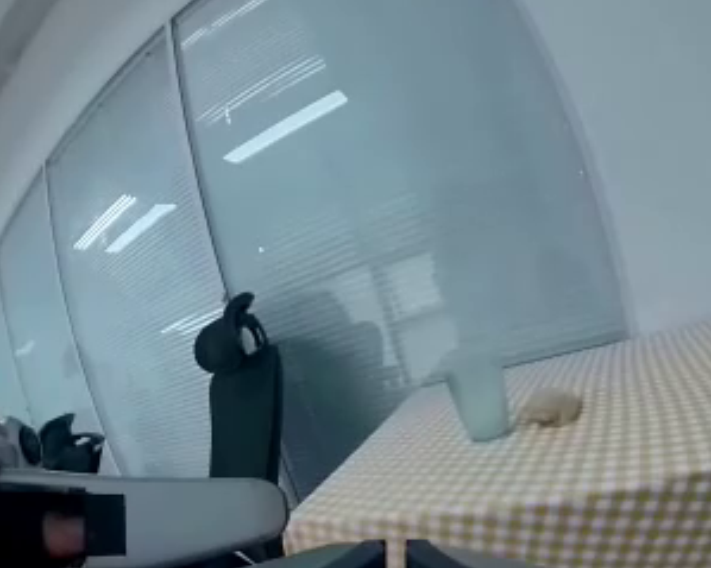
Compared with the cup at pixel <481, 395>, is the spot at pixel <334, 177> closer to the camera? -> No.
